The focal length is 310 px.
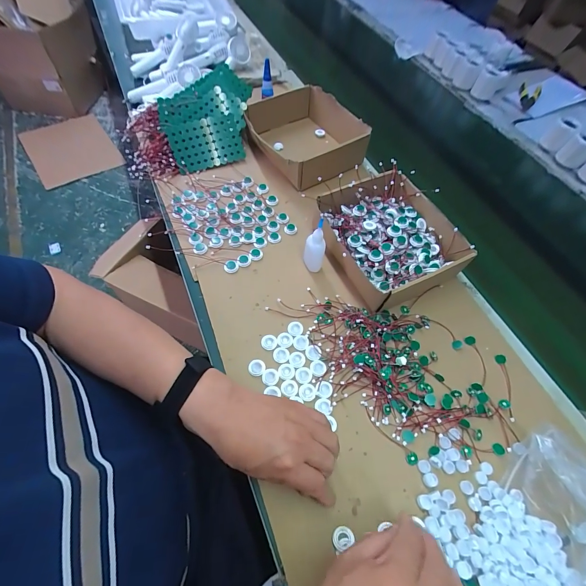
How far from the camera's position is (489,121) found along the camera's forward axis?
0.804 m

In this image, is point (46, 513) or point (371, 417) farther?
point (371, 417)

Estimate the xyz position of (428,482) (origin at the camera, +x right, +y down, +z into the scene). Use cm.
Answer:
(16.2, 22.7, 36.7)

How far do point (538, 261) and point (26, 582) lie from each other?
2.678 feet

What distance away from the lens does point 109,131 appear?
1.812 metres

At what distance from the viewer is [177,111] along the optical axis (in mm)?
612

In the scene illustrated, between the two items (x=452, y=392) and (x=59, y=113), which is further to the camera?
(x=59, y=113)

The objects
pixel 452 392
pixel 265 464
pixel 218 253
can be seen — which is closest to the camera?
pixel 265 464

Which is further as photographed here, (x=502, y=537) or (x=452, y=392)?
(x=452, y=392)

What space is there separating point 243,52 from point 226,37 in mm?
61

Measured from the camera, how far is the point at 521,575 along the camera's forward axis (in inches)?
12.34

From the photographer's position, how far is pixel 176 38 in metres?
0.753

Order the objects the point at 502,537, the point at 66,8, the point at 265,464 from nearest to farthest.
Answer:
1. the point at 265,464
2. the point at 502,537
3. the point at 66,8

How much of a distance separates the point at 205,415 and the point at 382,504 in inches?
9.14

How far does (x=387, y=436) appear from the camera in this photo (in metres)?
0.395

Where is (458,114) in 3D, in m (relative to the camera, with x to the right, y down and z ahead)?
(0.467, -0.506, 0.866)

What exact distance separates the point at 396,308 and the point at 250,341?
0.776 ft

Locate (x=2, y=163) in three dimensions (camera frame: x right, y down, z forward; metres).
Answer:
(-1.532, -0.685, 1.617)

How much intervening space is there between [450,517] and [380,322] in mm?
244

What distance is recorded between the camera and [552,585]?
1.010ft

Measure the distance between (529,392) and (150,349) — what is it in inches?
20.17

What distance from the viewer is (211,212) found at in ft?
1.832

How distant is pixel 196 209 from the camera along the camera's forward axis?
561 mm
